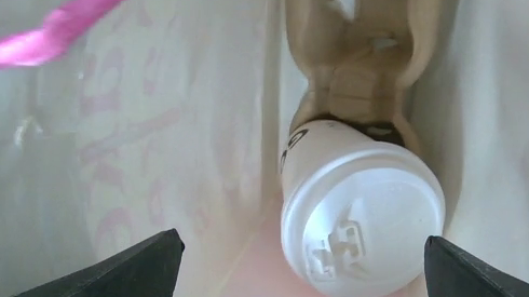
how far till the fingertips are even with the brown cup carrier located at (378, 42)
[cm] Roughly is fine. about 18 centimetres
In this picture, how far from the camera is the pink handle located at (37, 45)? [cm] Roughly is fine. about 7 centimetres
Before grasping the pink handle located at (37, 45), does the gripper need to go left? Return a boolean. true
From the jaws, how far left or right is the brown cup carrier located at (378, 42)? [cm] Roughly is fine. 4 centimetres right
